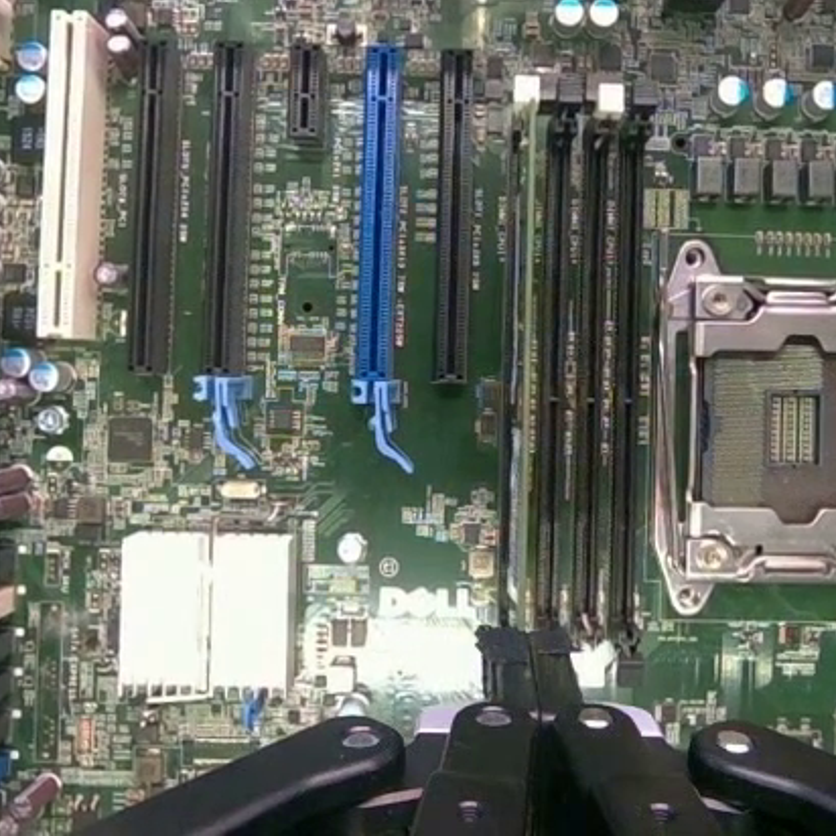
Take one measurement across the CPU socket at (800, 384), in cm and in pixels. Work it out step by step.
Physical size ≈ 8.3 cm
Opposite edges: (799, 580), (802, 278)
Size in pixels = √((802 - 799)² + (580 - 278)²) = 302 px
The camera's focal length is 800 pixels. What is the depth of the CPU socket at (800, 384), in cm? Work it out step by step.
Depth = focal length × physical size / size in pixels = 800 × 8.3 / 302 = 22.0 cm
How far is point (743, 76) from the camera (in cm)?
22.6
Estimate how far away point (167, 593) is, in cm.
20.7
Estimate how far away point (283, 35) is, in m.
0.223
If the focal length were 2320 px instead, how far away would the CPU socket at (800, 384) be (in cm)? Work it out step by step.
Depth = focal length × physical size / size in pixels = 2320 × 8.3 / 302 = 63.8 cm
